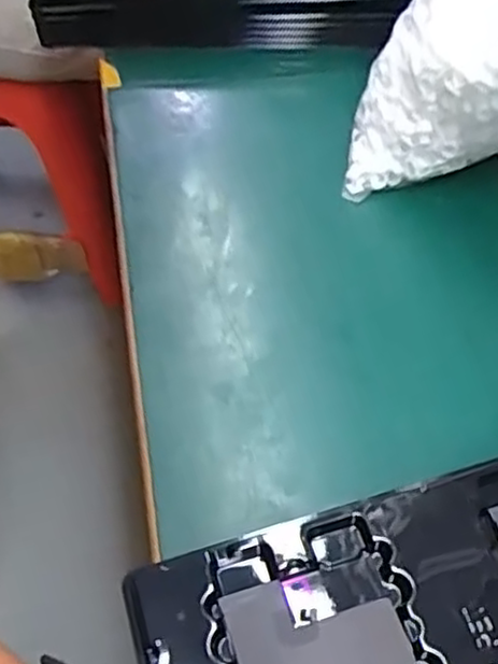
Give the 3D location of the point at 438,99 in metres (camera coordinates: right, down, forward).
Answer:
(0.124, -0.150, 0.502)

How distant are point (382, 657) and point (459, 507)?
8.2 centimetres

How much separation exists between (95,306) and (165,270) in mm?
836

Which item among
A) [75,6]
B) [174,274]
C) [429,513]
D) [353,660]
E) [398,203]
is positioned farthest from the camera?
[75,6]

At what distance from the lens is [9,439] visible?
4.560 feet

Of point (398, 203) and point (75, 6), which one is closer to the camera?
point (398, 203)

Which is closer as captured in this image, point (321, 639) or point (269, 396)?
point (321, 639)

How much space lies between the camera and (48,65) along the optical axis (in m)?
1.02

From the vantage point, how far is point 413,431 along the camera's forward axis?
0.47m

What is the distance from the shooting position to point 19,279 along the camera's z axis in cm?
134.8

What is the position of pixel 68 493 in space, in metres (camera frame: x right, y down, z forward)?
(-0.326, 0.293, 1.352)

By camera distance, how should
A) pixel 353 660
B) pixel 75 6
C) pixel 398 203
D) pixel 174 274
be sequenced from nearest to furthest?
pixel 353 660, pixel 174 274, pixel 398 203, pixel 75 6

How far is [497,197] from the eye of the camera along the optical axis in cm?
56.3

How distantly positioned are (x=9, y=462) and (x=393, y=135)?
1.07 metres

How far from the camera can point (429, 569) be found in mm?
335

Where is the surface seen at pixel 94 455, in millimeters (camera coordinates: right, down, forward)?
(-278, 225, 1354)

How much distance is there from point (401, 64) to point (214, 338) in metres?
0.22

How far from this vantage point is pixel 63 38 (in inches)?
25.43

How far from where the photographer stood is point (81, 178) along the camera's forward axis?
47.19 inches

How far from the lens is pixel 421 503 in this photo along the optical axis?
354 mm

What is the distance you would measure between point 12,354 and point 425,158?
102.9 cm

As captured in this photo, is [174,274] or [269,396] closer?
[269,396]

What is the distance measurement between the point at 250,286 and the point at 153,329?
0.08m
